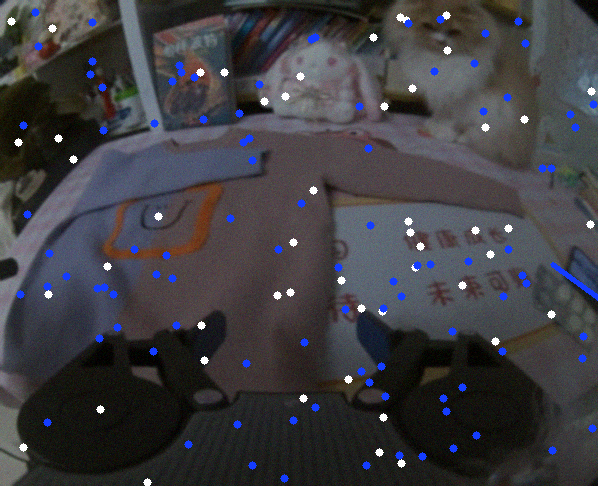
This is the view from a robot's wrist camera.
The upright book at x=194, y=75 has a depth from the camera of 44.7 centimeters.
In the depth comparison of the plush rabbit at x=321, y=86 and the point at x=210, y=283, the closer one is the point at x=210, y=283.
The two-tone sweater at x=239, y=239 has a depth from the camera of 26.6 centimeters.
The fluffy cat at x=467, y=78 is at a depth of 29.6 centimeters.
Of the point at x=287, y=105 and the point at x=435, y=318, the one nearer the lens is the point at x=435, y=318.
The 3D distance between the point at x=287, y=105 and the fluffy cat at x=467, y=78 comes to 32.0 centimeters.
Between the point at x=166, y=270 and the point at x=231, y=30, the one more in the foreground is the point at x=166, y=270.
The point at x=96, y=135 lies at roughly 54.8 centimeters from the camera.
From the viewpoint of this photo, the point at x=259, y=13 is 44.1 centimeters away.
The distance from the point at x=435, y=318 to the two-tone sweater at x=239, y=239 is 19.1 centimeters.
